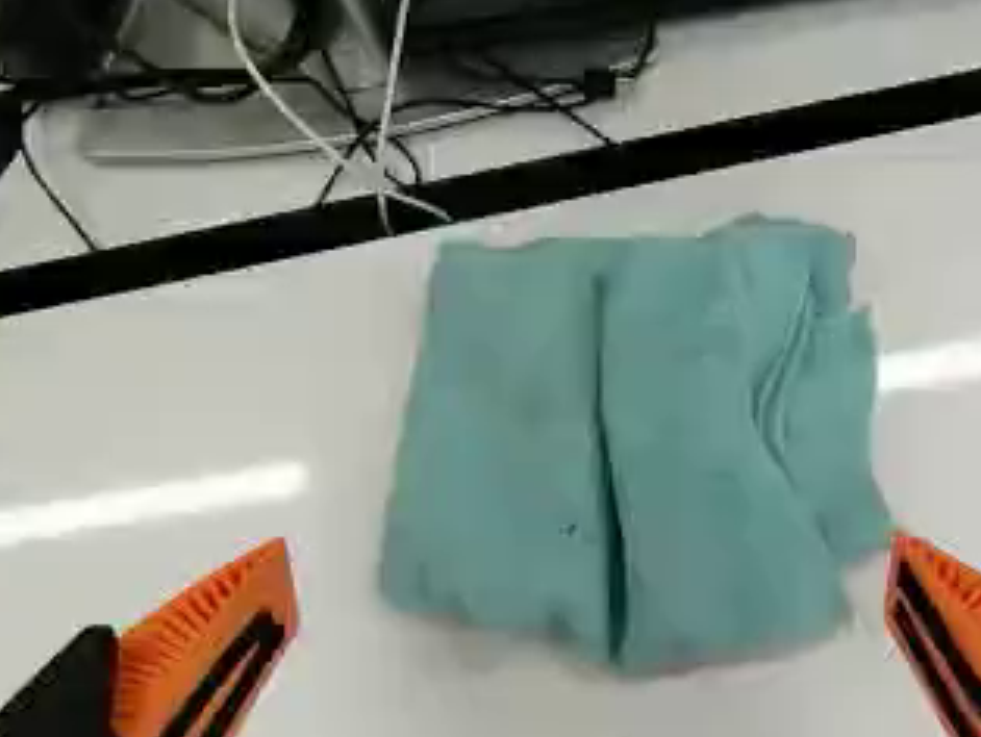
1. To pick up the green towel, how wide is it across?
Approximately 21.2 centimeters.
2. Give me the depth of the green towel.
31.6 centimeters, roughly.
